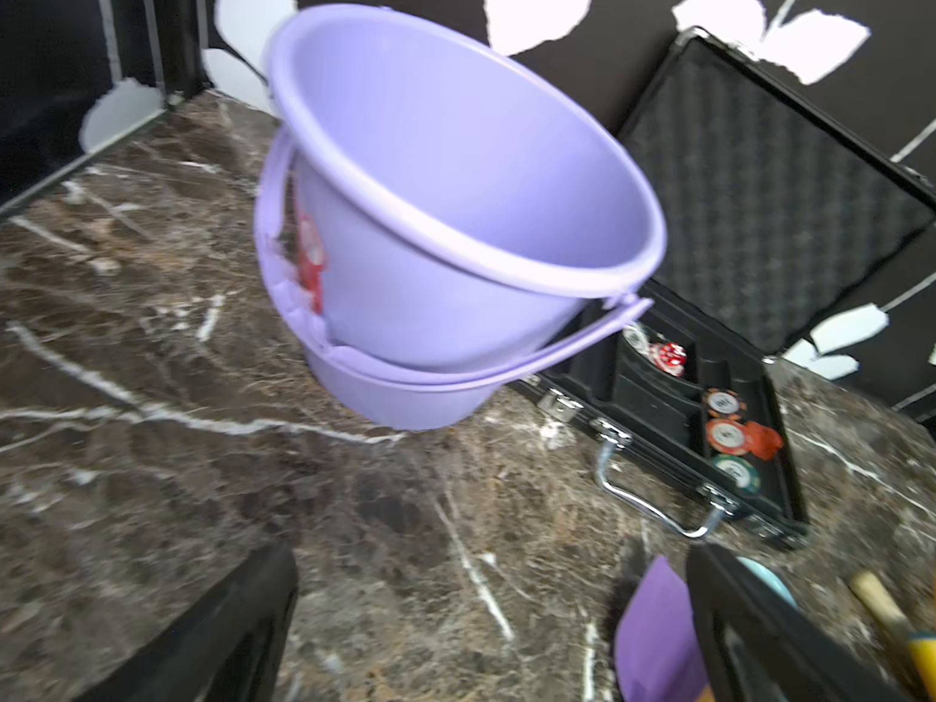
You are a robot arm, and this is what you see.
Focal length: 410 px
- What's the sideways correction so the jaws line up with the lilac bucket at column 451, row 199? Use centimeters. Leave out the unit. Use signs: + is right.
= -2.9
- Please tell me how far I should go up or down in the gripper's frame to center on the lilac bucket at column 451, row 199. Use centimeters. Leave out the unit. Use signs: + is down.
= -3.0
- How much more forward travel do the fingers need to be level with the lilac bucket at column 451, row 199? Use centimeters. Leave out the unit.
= 27.0
